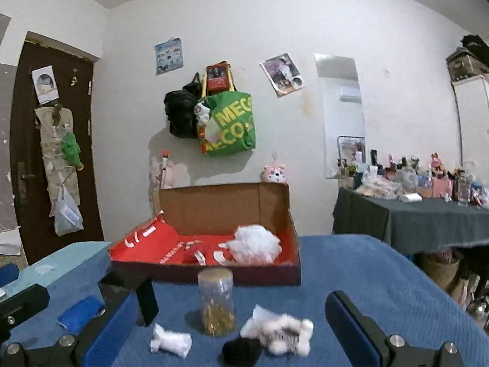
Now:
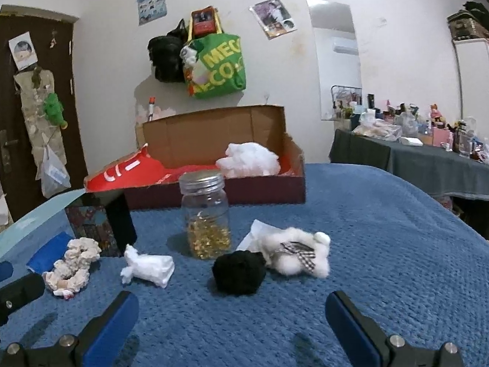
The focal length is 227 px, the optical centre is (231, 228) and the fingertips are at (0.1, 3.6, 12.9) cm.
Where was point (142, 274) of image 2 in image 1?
[168, 348]
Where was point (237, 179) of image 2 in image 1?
[244, 267]
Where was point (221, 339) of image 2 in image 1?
out of view
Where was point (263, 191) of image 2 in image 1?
[265, 277]
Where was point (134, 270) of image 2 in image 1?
[161, 344]
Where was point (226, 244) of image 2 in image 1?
[232, 326]
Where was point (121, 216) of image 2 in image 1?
[145, 293]
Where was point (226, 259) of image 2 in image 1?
[232, 343]
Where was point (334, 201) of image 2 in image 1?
[326, 281]
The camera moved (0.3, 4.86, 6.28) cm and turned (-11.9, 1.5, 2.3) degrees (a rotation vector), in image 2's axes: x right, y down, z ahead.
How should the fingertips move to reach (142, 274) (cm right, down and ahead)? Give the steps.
Match in image 1: (168, 348)
Lens distortion: too large to triangulate
Depth ≈ 18.0 cm
Right of the camera ≈ -7.6 cm
Down from the camera ≈ 4.0 cm
Offset = (right, down, depth) − fingertips = (-7.6, 4.0, 18.0) − (0.1, 3.6, 12.9) = (-7.7, 0.4, 5.1) cm
If I closed now, would that point be between the fingertips? no
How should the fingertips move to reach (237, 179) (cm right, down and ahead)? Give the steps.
Match in image 1: (244, 267)
Lens distortion: small
With the camera's turn undone = (244, 267) rotated by (11.9, -1.5, -2.3) degrees = (238, 219)
Parallax in y = 219 − 179 = 40 px
Pixels from centre = 219 − 228 = -9 px
Depth = (focal length × move down − pixels from centre × move ahead) ÷ parallax = (227 × 4.86 − (-9) × 6.28) ÷ 40 = (1103.22 − (-56.52)) ÷ 40 = 1159.74 ÷ 40 = 29.0 cm
Right of the camera = (x − centre x) × depth ÷ focal length = (237 − 231) × 29.0 ÷ 227 = 0.8 cm
Down from the camera = (y − centre y) × depth ÷ focal length = (179 − 228) × 29.0 ÷ 227 = -6.3 cm
Offset = (right, down, depth) − fingertips = (0.8, -6.3, 29.0) − (0.1, 3.6, 12.9) = (0.7, -9.9, 16.1) cm
If I closed now, would that point be between the fingertips? no
